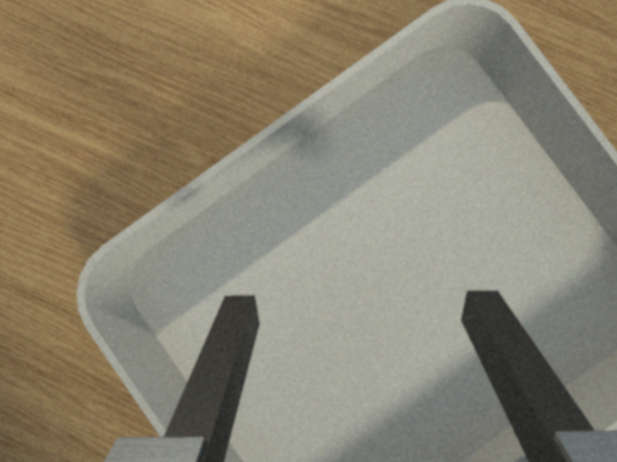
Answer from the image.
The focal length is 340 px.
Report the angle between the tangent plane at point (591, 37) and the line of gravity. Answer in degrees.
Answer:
90
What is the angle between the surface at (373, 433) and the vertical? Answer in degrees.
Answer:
90
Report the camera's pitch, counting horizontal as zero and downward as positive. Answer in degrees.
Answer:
85
